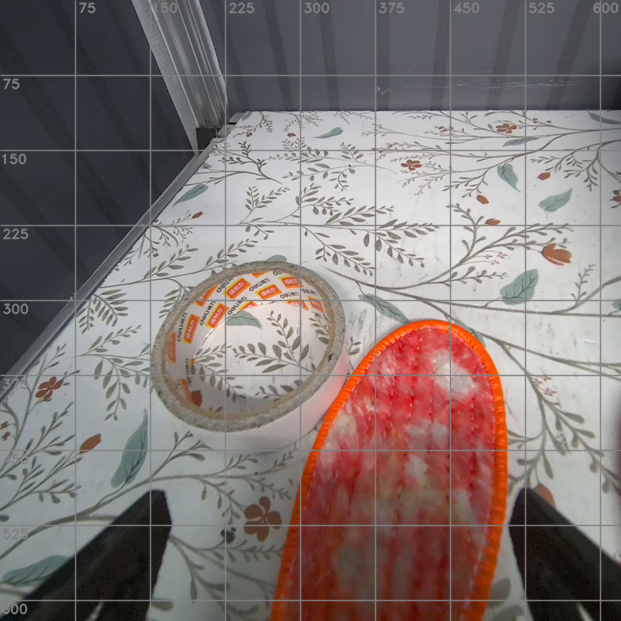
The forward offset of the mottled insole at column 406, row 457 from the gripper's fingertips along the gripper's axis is 38 millimeters.
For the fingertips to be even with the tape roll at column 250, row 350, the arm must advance 93 millimeters.
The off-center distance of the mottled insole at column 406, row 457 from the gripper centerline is 27 millimeters right.
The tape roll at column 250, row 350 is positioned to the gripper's left.
